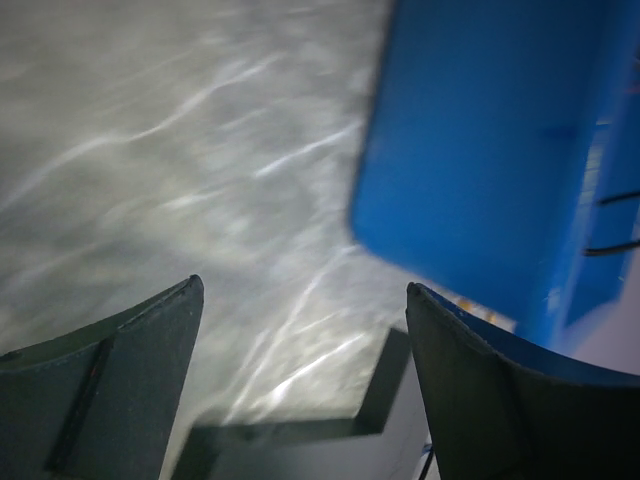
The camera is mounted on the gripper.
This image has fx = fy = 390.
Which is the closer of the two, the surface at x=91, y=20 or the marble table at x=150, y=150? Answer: The surface at x=91, y=20.
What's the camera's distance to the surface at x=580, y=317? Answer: 313 mm.
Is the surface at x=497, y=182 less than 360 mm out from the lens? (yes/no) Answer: Yes.
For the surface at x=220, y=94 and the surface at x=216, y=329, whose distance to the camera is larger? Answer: The surface at x=216, y=329.
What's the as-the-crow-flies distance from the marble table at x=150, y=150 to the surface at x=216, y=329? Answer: 88 mm.
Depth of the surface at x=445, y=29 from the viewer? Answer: 195 mm.
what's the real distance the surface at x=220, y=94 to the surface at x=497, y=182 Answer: 122 mm.
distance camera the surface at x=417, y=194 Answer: 201 mm.
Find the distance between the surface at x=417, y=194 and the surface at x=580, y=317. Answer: 214 mm.
